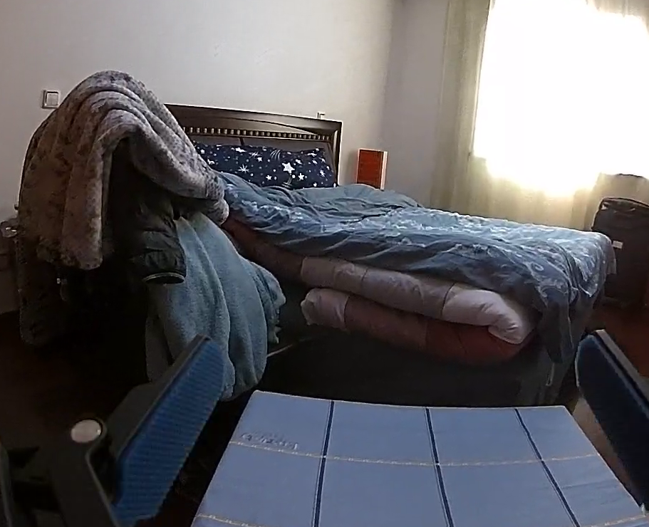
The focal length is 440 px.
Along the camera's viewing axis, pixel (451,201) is 350.9 centimeters out.
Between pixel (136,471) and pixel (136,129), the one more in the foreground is pixel (136,471).
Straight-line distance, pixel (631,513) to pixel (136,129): 96.3 centimeters.
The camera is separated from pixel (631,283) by 244.4 centimeters.
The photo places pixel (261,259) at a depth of 125.8 centimeters.
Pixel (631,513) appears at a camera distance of 41.9 centimeters.
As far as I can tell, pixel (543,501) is 48.3 centimeters from the camera.
